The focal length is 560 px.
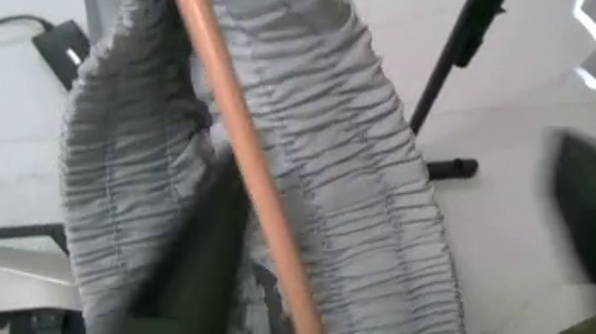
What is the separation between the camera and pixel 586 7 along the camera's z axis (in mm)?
1460

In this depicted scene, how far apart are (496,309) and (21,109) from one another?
110.4 cm

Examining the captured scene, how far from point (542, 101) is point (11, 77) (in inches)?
49.47

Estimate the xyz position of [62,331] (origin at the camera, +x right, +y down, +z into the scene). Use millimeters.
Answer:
(-351, 248, 877)

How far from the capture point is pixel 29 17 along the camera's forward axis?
134.3 centimetres

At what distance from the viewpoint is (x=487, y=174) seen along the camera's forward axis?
1267 mm

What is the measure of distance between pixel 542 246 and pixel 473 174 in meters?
0.225

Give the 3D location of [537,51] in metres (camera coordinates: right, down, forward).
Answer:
(0.647, -0.313, 1.420)

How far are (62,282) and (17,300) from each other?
70 mm

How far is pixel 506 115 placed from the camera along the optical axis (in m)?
1.334

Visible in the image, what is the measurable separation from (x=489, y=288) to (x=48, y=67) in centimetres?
108.5

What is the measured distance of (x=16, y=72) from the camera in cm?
128.9

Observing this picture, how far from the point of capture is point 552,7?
4.881 ft

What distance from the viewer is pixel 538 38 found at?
143.9 cm

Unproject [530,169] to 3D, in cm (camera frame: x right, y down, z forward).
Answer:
(56.3, 0.6, 127.8)

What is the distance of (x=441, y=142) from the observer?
4.245ft

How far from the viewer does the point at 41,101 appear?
1.266m
